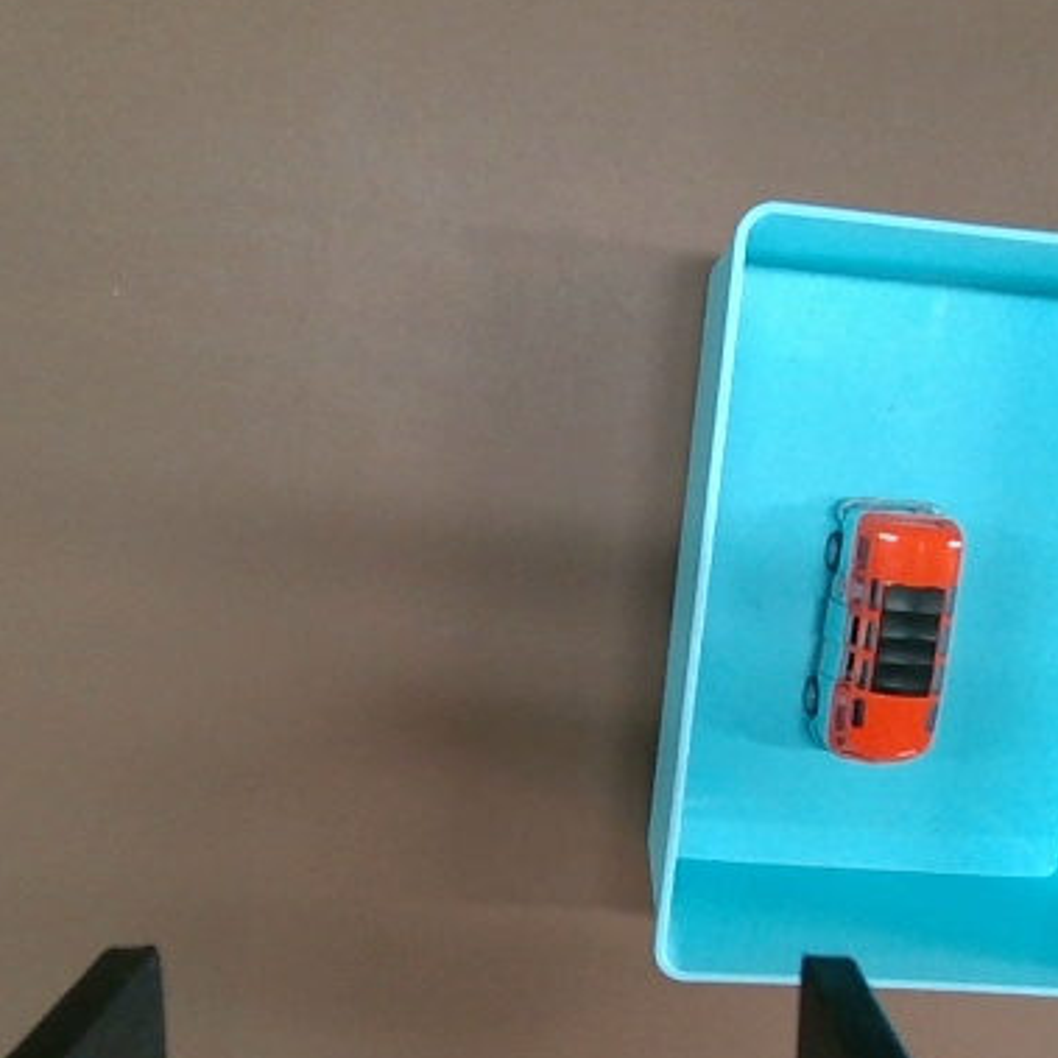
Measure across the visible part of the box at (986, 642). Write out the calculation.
Real span ~ 32.1 cm
Opposite edges: (948, 990), (1031, 232)
Span in the image = sqrt((1031 - 948)**2 + (990 - 232)**2) = 763 px
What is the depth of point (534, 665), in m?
0.535
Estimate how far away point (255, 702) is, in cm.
53.1
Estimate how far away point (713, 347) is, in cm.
46.1
